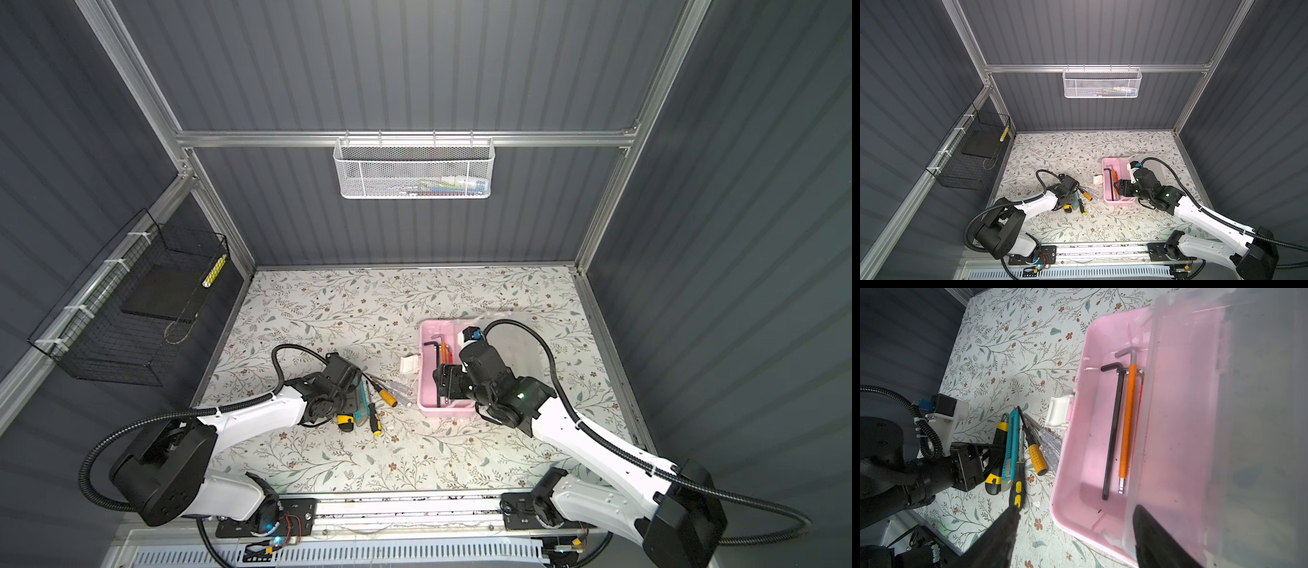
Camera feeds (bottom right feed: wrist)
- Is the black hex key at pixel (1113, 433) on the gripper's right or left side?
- right
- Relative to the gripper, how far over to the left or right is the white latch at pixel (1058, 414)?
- left 2.5 centimeters
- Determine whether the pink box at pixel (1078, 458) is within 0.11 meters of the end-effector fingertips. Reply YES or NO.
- NO
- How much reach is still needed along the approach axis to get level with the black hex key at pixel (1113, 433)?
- 14.6 centimeters
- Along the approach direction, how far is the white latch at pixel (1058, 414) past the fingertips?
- 16.5 centimeters
